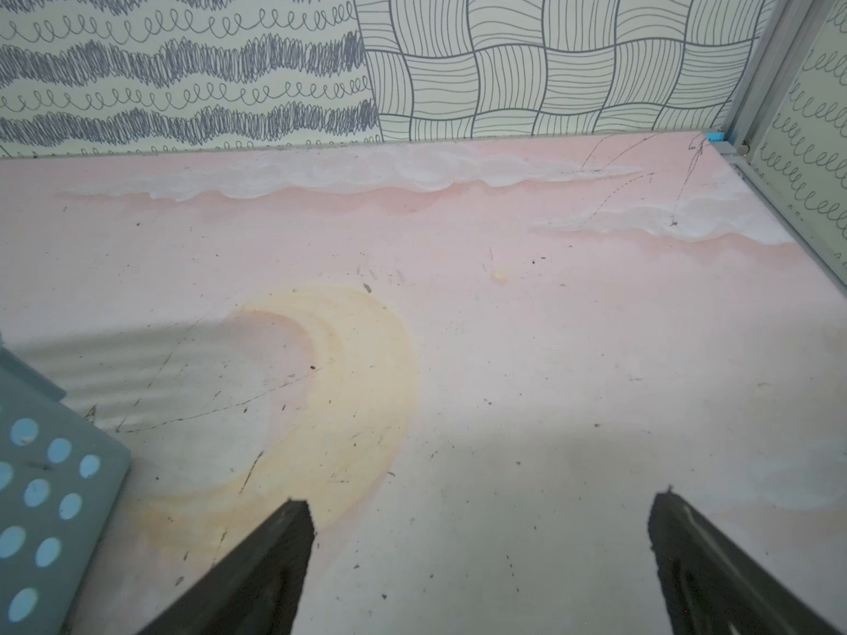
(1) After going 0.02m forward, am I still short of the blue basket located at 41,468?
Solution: Yes
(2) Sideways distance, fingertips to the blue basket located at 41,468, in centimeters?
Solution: Left by 15.9cm
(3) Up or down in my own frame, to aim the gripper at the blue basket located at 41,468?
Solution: Down
